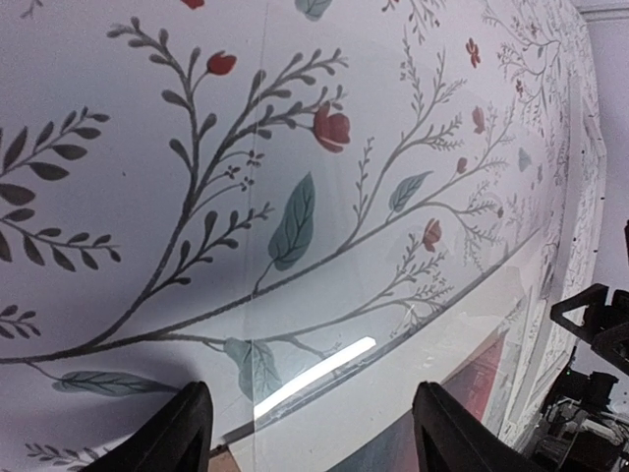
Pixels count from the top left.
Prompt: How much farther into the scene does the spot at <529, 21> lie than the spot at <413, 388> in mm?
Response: Approx. 46 mm

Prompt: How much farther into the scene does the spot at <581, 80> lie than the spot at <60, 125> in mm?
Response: Approx. 285 mm

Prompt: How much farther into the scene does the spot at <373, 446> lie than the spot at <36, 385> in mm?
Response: Approx. 90 mm

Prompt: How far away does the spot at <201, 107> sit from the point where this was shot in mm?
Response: Approx. 83 mm

